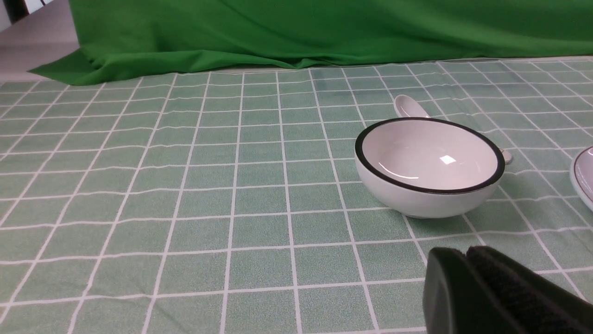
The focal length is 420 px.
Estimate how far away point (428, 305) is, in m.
0.113
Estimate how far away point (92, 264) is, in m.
0.310
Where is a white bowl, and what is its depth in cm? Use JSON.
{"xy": [429, 164], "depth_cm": 36.3}
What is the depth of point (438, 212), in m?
0.303
